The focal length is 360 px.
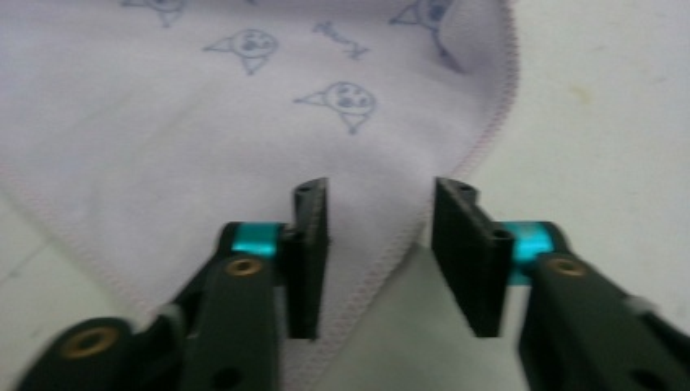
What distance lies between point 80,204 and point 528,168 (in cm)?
14.4

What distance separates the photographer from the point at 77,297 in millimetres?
101

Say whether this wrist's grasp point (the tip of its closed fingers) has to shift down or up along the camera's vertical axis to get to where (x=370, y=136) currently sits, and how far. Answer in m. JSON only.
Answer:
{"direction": "up", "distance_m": 0.025}

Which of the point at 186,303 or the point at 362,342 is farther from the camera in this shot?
the point at 362,342

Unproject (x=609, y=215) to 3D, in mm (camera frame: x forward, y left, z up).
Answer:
(117, -88, -7)

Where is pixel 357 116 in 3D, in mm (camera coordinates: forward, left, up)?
(119, -4, 26)

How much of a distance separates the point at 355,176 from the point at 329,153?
0.039ft

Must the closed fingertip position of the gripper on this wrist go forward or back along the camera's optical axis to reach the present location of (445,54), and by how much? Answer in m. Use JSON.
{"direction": "forward", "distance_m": 0.027}

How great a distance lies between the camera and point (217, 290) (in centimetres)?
5.9

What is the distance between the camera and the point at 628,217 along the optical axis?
11.6 centimetres

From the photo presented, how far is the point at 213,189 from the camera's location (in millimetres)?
104

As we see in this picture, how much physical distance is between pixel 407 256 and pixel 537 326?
0.04 metres

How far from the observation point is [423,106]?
12.5 centimetres

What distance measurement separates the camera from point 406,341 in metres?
0.10

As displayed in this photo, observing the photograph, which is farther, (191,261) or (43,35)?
(43,35)

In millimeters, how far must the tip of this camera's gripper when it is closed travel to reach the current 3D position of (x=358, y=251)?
19

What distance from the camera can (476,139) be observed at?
131 mm

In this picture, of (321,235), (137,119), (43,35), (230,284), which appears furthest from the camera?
(43,35)

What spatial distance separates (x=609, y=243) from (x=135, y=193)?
0.482 ft

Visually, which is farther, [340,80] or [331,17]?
[331,17]

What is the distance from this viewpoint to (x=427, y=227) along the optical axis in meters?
0.10

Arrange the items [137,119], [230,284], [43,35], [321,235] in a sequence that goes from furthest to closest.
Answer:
[43,35], [137,119], [321,235], [230,284]

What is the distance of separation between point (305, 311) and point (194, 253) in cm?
4.0

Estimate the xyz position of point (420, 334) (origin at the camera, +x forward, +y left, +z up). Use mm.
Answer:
(98, -21, -39)

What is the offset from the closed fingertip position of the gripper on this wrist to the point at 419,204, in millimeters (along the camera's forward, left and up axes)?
(-13, -12, 4)

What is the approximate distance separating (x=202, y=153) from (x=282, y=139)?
0.03 metres

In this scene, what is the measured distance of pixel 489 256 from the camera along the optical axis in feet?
0.22
